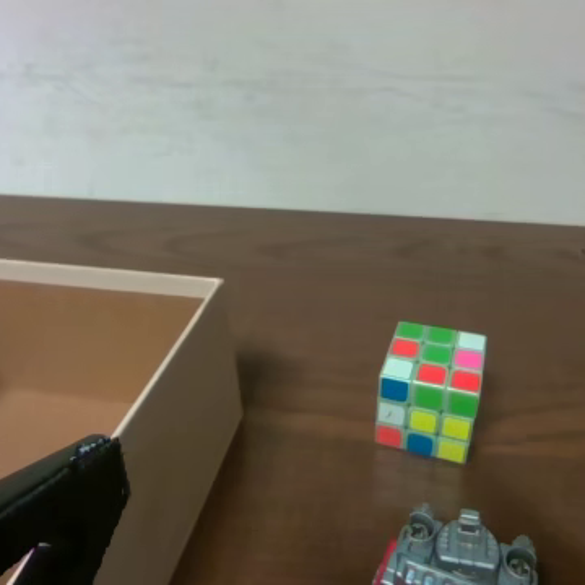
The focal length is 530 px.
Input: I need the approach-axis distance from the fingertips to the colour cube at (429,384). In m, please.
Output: 0.165 m.
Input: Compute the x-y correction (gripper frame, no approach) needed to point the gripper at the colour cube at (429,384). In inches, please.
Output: Right by 1.3 in, then down by 3.6 in.
